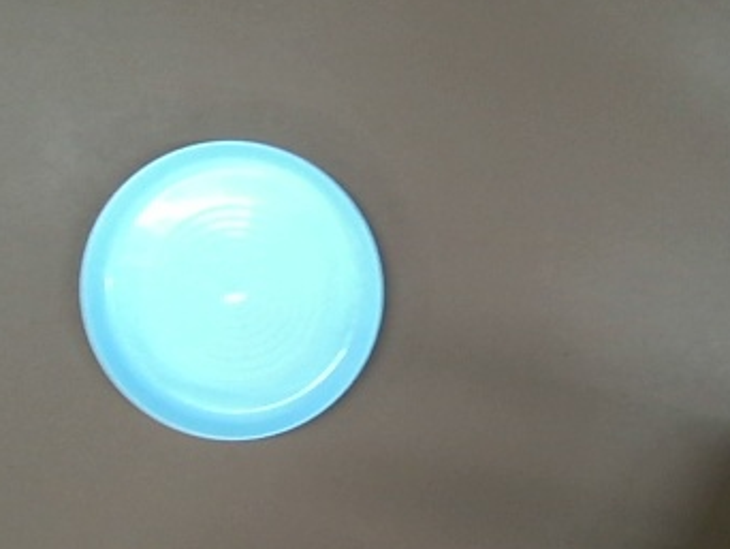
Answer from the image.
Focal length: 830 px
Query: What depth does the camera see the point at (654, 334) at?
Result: 55.1 centimeters
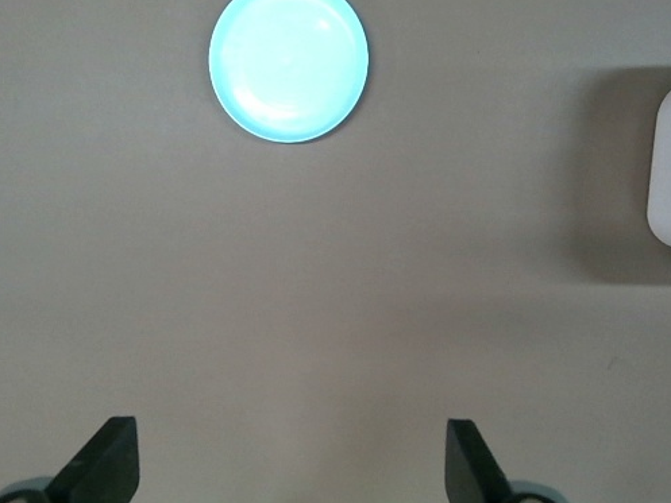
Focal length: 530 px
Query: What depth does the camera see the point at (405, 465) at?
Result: 70.4 centimeters
